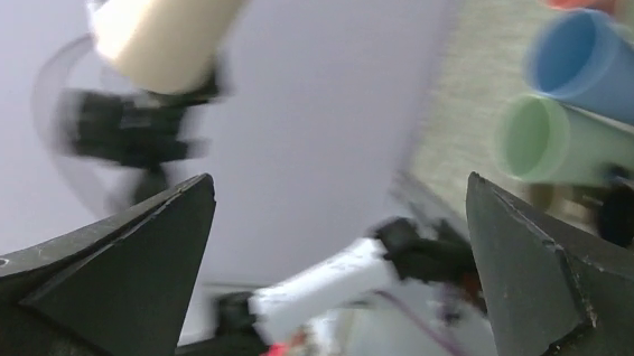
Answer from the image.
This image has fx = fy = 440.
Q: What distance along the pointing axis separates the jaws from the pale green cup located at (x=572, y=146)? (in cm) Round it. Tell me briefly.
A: Around 16 cm to go.
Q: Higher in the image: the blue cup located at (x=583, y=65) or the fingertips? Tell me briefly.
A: The blue cup located at (x=583, y=65) is higher in the image.
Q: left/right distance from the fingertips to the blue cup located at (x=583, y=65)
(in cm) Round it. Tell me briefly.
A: About 23 cm right.
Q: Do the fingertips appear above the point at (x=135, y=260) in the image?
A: Yes.
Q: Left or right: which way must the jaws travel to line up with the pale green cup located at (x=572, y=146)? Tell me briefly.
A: Right, judging by the image.
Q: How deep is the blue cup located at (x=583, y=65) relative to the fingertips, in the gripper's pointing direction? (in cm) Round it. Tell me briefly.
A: Approx. 24 cm.
